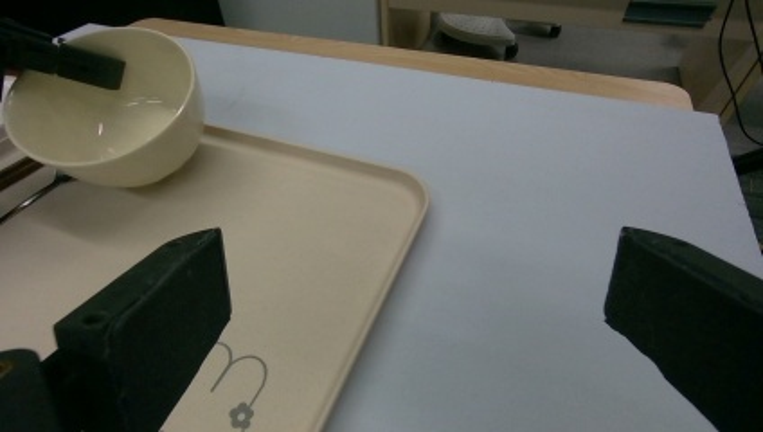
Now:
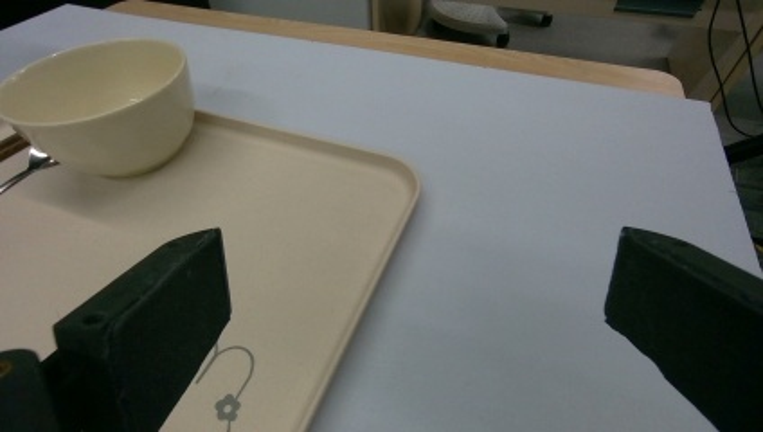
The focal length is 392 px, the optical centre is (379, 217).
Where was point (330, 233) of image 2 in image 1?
[340, 244]
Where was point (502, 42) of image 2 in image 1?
[511, 53]
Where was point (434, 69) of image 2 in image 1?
[442, 83]
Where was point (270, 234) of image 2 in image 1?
[283, 246]
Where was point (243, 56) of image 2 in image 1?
[256, 72]
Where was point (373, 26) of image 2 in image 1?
[382, 40]
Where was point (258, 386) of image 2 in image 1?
[270, 394]
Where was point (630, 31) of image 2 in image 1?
[639, 41]
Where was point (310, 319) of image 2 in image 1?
[321, 329]
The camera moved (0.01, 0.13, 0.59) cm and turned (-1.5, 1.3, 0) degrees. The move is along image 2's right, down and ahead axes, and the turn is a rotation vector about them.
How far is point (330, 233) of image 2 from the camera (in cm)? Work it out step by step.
Same point in image 1: (340, 244)
Lens distortion: small
With the camera's turn undone = (340, 244) rotated by (1.5, -1.3, 0) degrees = (331, 234)
Parallax in x = 331 - 330 = 1 px, too small to triangulate
Depth ≈ 25.1 cm
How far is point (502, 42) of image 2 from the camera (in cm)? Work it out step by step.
Same point in image 1: (511, 53)
Lens distortion: small
With the camera's turn undone = (511, 53) rotated by (1.5, -1.3, 0) degrees = (503, 42)
Parallax in x = 503 - 502 = 1 px, too small to triangulate
Depth ≈ 171.2 cm
